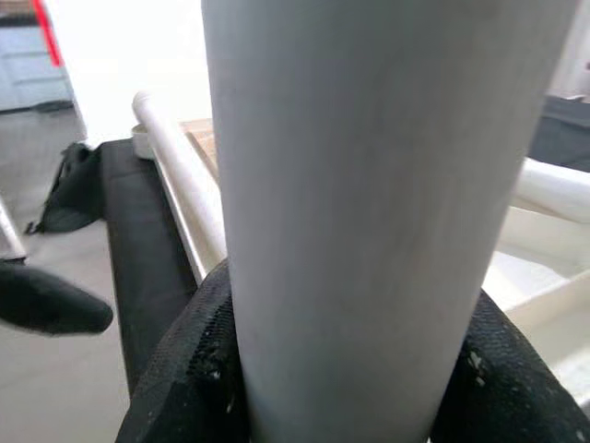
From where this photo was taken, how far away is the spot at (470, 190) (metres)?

The camera is 0.050 metres from the spot at (470, 190).

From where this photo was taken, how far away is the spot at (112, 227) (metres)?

The camera is 0.394 metres from the spot at (112, 227).

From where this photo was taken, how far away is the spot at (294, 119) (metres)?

The camera is 0.047 metres from the spot at (294, 119).

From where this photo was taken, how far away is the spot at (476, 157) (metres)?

The camera is 0.048 metres from the spot at (476, 157).

